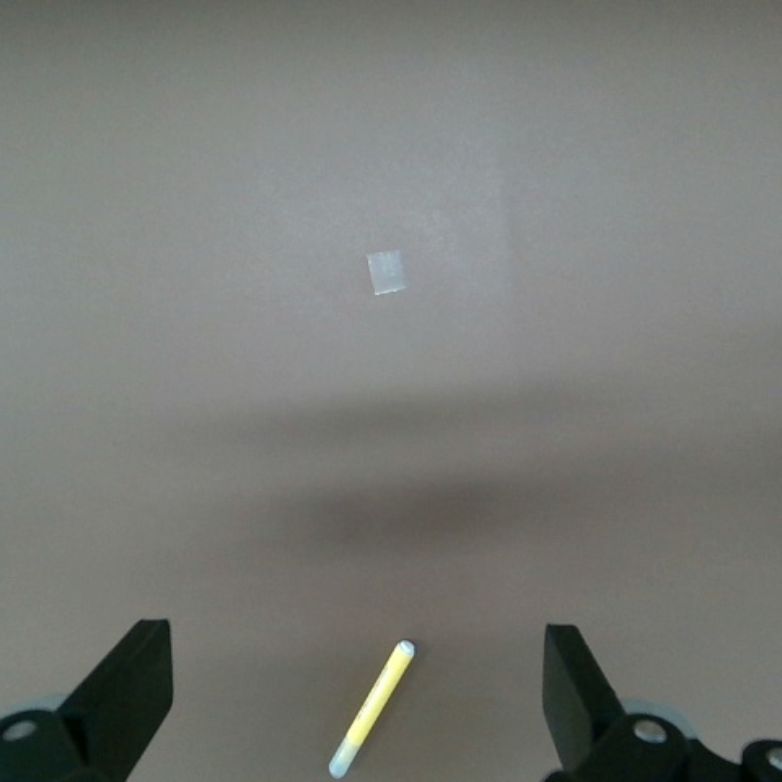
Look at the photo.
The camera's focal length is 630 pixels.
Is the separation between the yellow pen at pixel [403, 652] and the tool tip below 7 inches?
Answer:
no
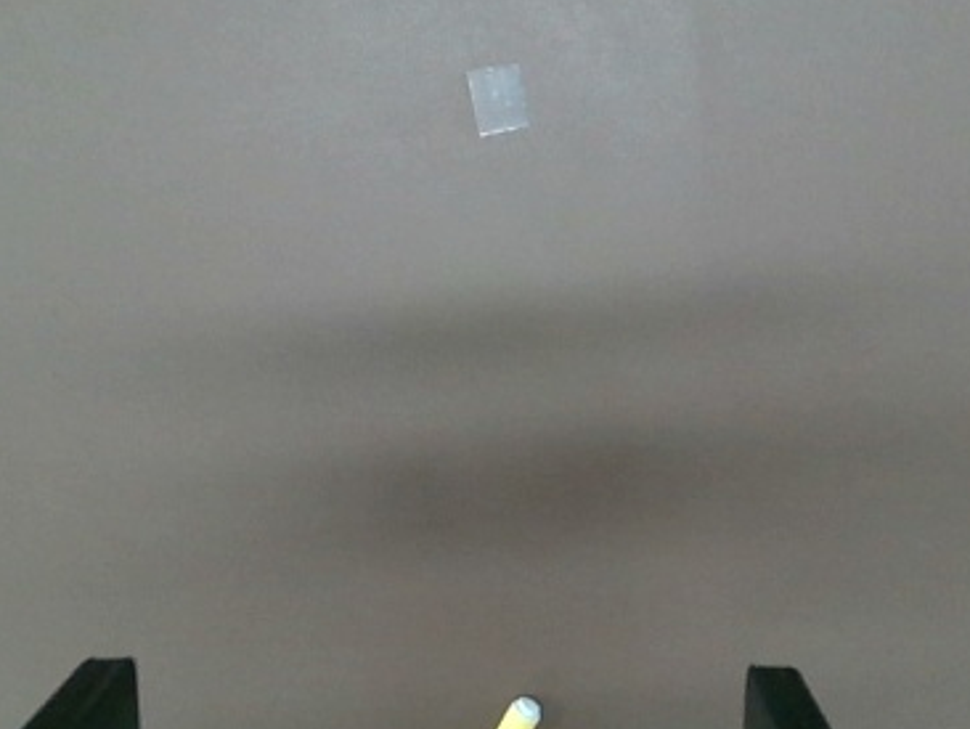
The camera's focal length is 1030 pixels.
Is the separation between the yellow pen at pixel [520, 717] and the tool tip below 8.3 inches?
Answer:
no
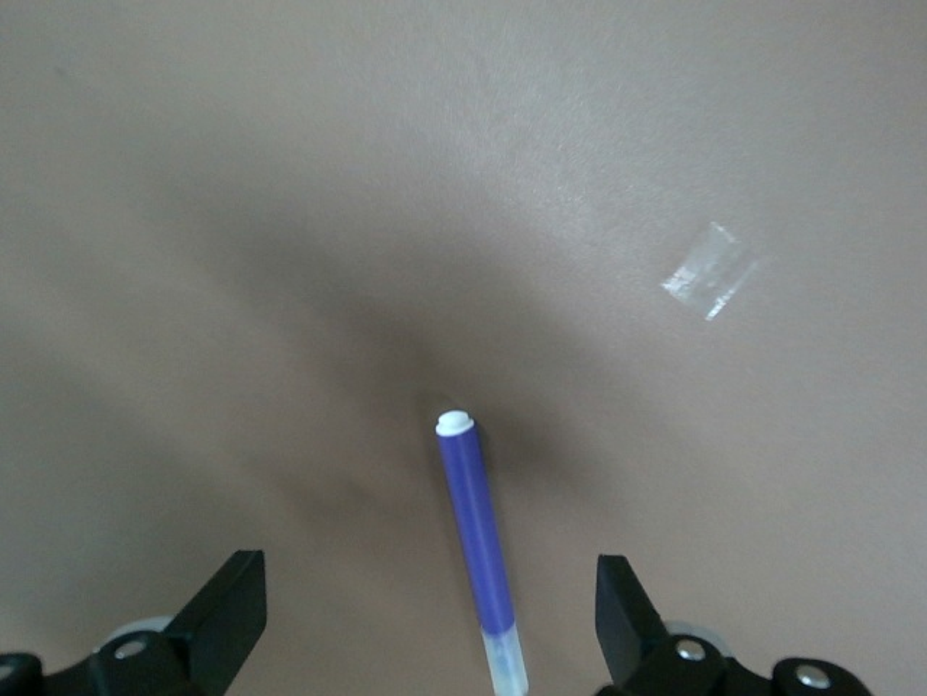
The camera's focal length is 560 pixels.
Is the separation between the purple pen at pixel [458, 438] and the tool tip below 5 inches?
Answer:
yes
